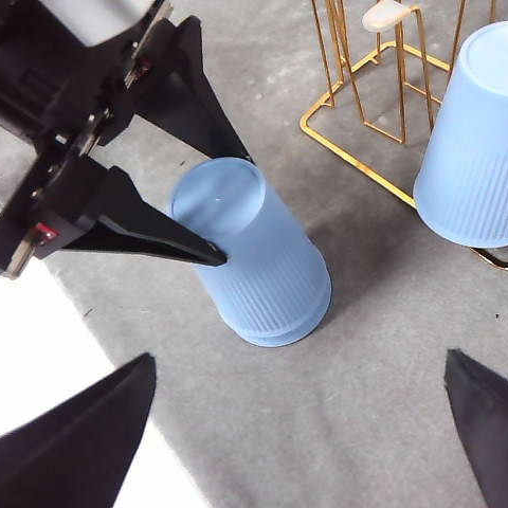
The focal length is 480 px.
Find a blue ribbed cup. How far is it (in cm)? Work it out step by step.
Position in the image: (272, 290)
Edges: (201, 279), (299, 223)
Span in pixels = sqrt((299 - 201)^2 + (279 - 223)^2) = 113 px
True span: about 6.6 cm
Distance from the camera = focal length * true span / span in pixels = 480 * 6.6 / 113 = 28.0 cm
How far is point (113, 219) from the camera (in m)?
0.196
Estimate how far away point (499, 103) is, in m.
0.209
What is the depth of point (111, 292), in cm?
39.6
